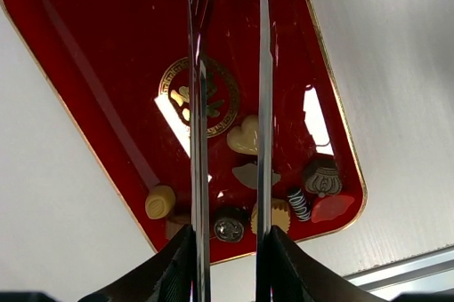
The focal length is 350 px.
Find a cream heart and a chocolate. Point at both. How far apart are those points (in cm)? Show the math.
Cream heart: pixel (242, 138), depth: about 23.3 cm
Chocolate: pixel (321, 178), depth: about 23.4 cm
Offset in the image plane: about 5.9 cm
Depth offset = 23.4 - 23.3 = 0.1 cm
Straight-line distance = sqrt(offset in the image plane^2 + depth offset^2) = sqrt(5.9^2 + 0.1^2) = 5.9 cm
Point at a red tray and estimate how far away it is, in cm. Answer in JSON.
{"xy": [106, 40], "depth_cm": 22.4}
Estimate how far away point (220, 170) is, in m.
0.258
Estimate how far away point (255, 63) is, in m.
0.220
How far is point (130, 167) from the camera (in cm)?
26.6
